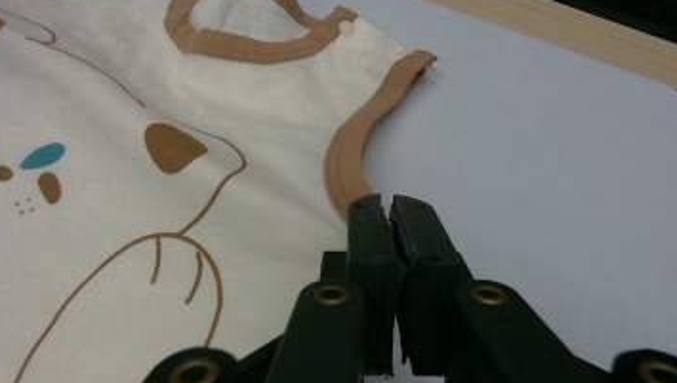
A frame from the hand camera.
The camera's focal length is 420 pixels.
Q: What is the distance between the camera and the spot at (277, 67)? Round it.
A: Roughly 9 in from the viewpoint.
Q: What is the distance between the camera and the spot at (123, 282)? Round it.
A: Roughly 6 in from the viewpoint.
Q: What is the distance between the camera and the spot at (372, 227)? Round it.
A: Roughly 4 in from the viewpoint.
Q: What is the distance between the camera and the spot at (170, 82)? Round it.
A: Roughly 8 in from the viewpoint.
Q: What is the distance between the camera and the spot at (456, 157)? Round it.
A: Roughly 7 in from the viewpoint.
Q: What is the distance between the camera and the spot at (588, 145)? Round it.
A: Roughly 7 in from the viewpoint.
